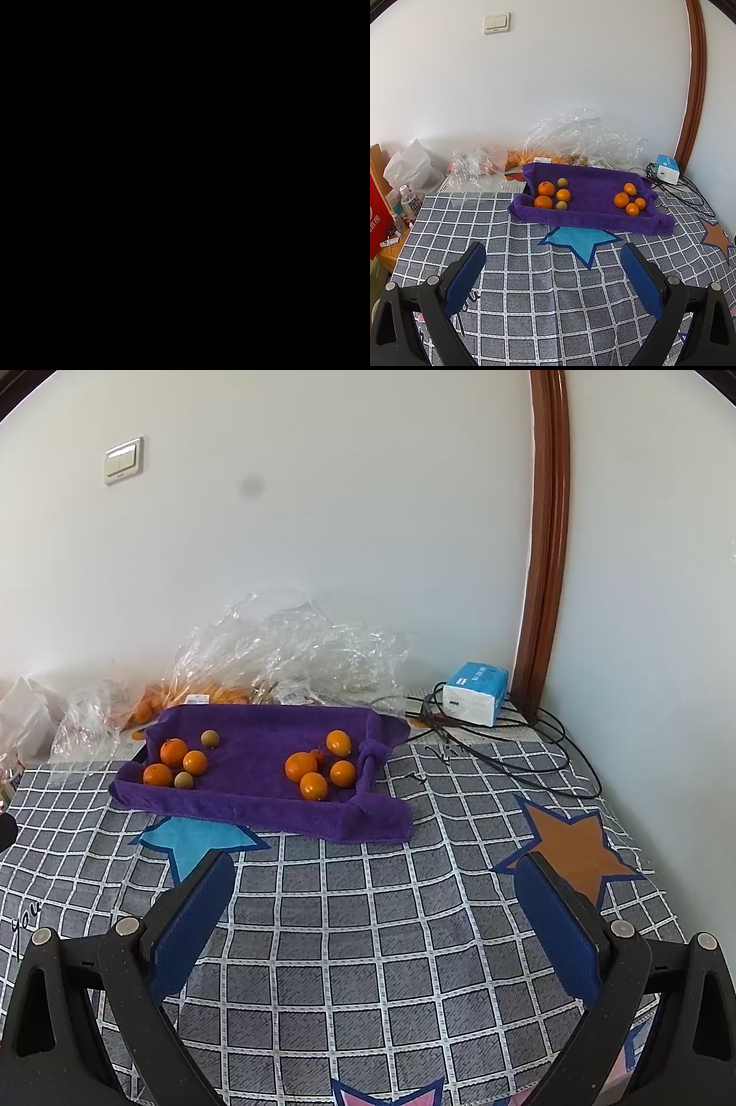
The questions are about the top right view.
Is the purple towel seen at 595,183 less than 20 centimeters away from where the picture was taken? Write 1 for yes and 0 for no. 0
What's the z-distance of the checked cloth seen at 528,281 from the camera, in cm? 24.7 centimeters
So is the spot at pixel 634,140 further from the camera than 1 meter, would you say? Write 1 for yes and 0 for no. 0
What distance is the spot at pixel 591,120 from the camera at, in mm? 576 millimeters
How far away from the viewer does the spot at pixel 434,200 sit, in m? 0.379 meters
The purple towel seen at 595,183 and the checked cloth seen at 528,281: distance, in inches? 13.5 inches
